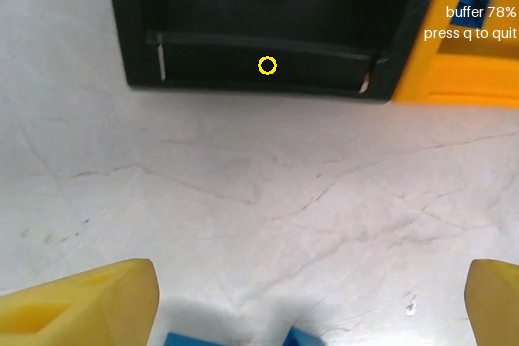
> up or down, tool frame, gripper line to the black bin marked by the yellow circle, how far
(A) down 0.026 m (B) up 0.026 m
(B)
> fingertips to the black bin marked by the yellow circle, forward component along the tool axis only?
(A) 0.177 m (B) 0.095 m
(B)
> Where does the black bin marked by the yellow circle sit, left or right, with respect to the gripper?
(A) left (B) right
(A)
